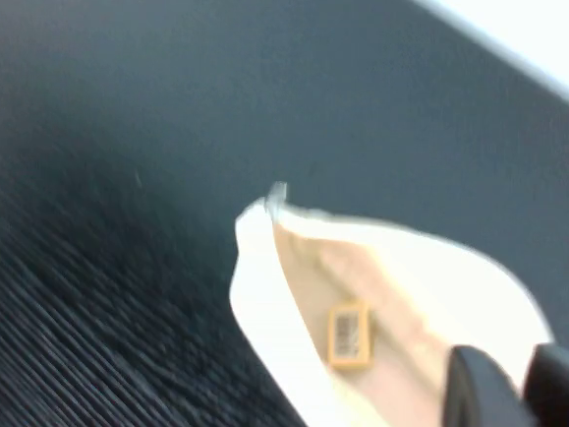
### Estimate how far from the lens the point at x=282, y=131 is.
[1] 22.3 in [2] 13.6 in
[2] 13.6 in

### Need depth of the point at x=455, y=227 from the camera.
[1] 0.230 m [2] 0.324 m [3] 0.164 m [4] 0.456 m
[2] 0.324 m

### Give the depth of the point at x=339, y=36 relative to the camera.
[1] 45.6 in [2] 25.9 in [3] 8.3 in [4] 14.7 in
[4] 14.7 in

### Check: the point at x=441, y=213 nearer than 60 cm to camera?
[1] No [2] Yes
[2] Yes

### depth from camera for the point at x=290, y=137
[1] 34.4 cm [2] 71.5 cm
[1] 34.4 cm

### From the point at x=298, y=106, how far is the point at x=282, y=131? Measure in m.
0.020 m

